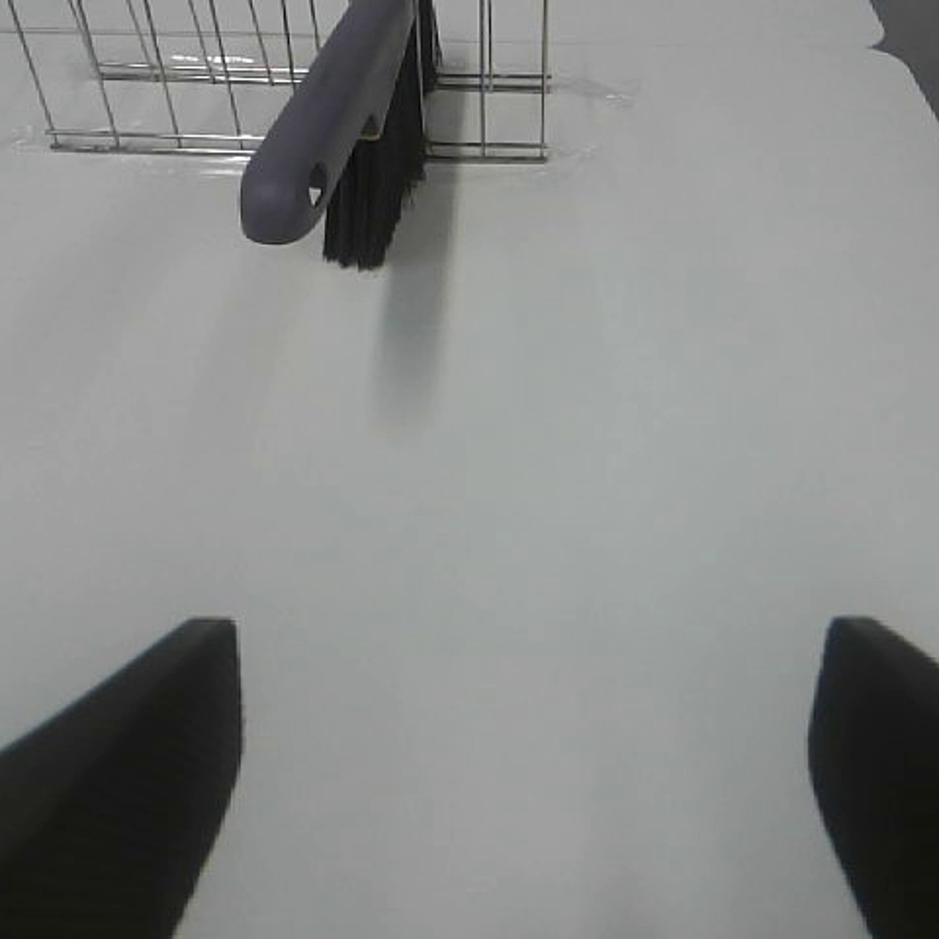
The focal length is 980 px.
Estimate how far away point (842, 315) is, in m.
0.52
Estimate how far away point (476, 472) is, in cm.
44.2
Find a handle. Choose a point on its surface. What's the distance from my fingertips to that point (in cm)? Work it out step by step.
Where the fingertips would meet: pixel (529, 690), depth: about 12.0 cm
Handle: pixel (339, 106), depth: about 40.6 cm
Forward = object depth - fingertip depth = 40.6 - 12.0 = 28.6 cm
Right of the fingertips: about -7.8 cm
Down from the fingertips: about -16.7 cm
Straight-line distance = sqrt(forward^2 + right^2 + down^2) = sqrt(28.6^2 + (-7.8)^2 + (-16.7)^2) = 34.0 cm
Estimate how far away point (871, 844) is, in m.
0.10
